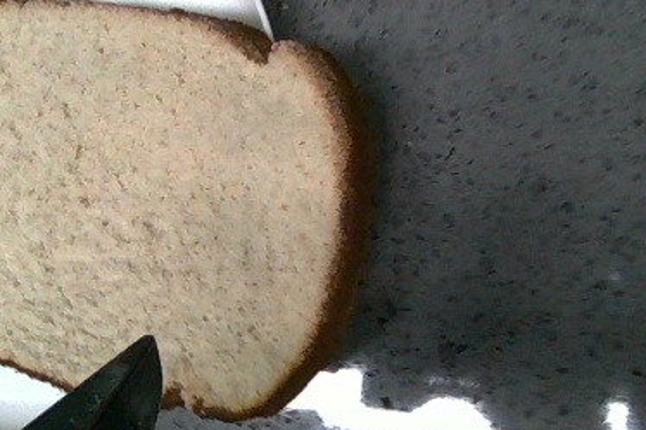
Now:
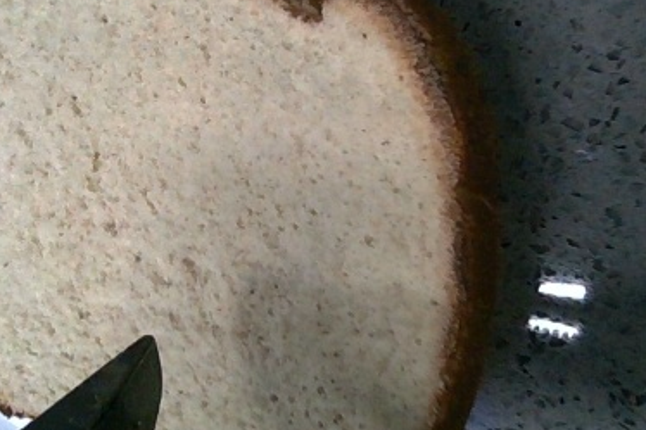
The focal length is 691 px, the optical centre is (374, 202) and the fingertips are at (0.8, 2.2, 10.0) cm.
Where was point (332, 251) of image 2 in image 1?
[258, 213]
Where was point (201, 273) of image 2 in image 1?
[157, 232]
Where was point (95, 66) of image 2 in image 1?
[88, 82]
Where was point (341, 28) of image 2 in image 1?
[279, 69]
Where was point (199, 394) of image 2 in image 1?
[145, 320]
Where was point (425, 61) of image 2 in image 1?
[332, 92]
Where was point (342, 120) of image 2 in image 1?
[274, 127]
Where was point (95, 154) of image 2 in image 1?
[78, 146]
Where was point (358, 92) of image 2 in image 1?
[286, 110]
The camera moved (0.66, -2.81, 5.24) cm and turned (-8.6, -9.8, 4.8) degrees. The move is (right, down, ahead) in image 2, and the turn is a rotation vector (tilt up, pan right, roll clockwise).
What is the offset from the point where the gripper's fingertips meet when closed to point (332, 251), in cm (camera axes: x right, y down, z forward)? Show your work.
Match in image 1: (258, 213)
Lens distortion: small
Without the rotation = (258, 213) rotated by (8.6, 9.8, -4.8) degrees = (374, 114)
Parallax in y = 114 - 251 = -137 px
Pixels from centre = 114 - 202 = -88 px
Depth = (focal length · move down - pixels from centre · move ahead) / parallax = (691 · (-2.81) - (-88) · 5.24) / (-137) = (-1941.71 - (-461.12)) / (-137) = -1480.59 / (-137) = 10.8 cm
Right of the camera = (x - centre x) · depth / focal length = (332 - 374) · 10.8 / 691 = -0.7 cm
Down from the camera = (y - centre y) · depth / focal length = (251 - 202) · 10.8 / 691 = 0.8 cm
Offset = (right, down, depth) - fingertips = (-0.7, 0.8, 10.8) - (0.8, 2.2, 10.0) = (-1.5, -1.4, 0.8) cm
Between the fingers? maybe
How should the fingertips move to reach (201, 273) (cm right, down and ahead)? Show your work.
Match in image 1: (157, 232)
Lens distortion: small
Without the rotation = (157, 232) rotated by (8.6, 9.8, -4.8) degrees = (280, 141)
Parallax in y = 141 - 273 = -132 px
Pixels from centre = 141 - 202 = -61 px
Depth = (focal length · move down - pixels from centre · move ahead) / parallax = (691 · (-2.81) - (-61) · 5.24) / (-132) = (-1941.71 - (-319.64)) / (-132) = -1622.07 / (-132) = 12.3 cm
Right of the camera = (x - centre x) · depth / focal length = (201 - 374) · 12.3 / 691 = -3.1 cm
Down from the camera = (y - centre y) · depth / focal length = (273 - 202) · 12.3 / 691 = 1.3 cm
Offset = (right, down, depth) - fingertips = (-3.1, 1.3, 12.3) - (0.8, 2.2, 10.0) = (-3.9, -0.9, 2.3) cm
Between the fingers? no
